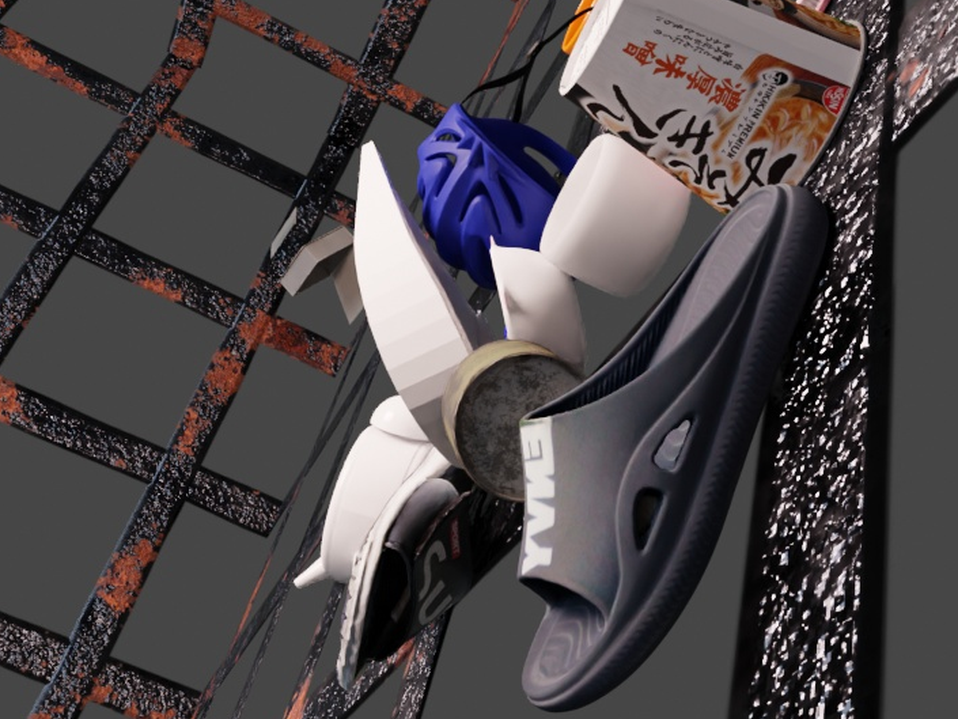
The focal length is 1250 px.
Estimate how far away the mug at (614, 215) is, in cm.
82.4
